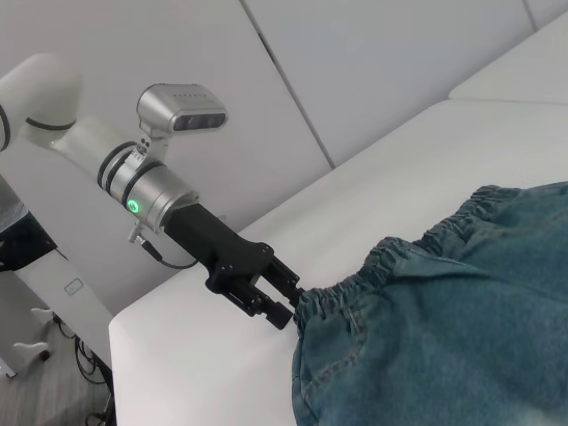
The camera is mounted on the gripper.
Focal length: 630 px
Give the depth of the spot at pixel (140, 352) relative to the camera.
a: 15.6 inches
b: 8.3 inches
c: 29.3 inches
d: 4.4 inches
c
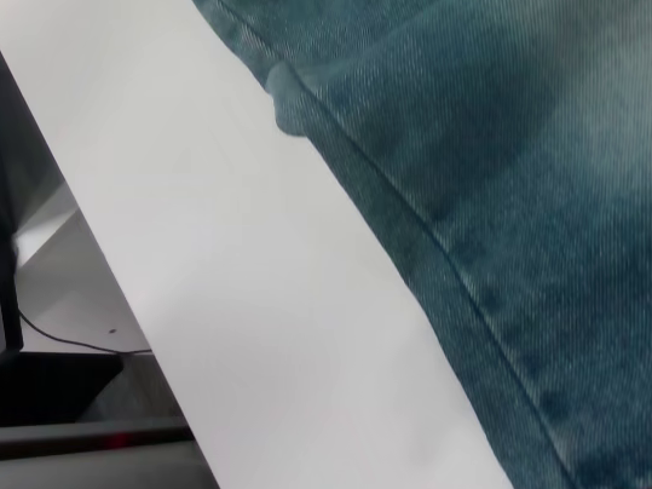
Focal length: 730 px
Give the depth of the spot at pixel (368, 27) relative to the camera.
a: 7.2 inches
b: 10.3 inches
b
